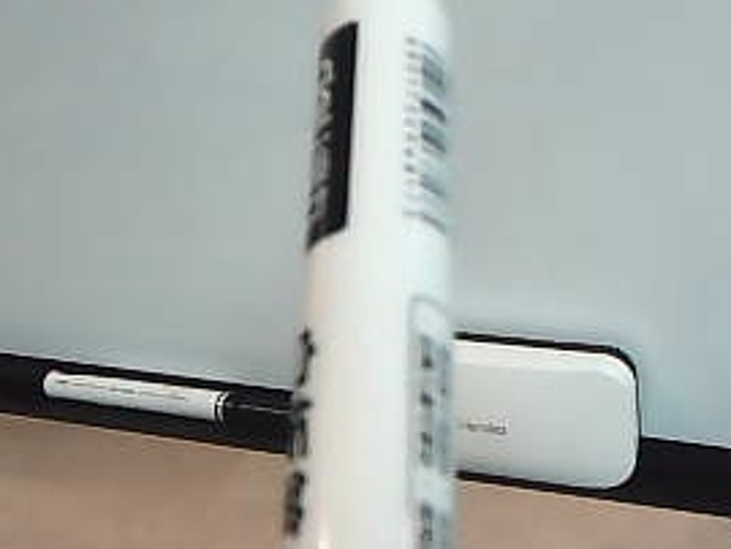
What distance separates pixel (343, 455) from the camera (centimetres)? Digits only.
10.1
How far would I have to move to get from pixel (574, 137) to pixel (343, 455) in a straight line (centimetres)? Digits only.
38.8
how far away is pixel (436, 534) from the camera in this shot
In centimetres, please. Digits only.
10.0
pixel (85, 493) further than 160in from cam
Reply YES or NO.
NO.
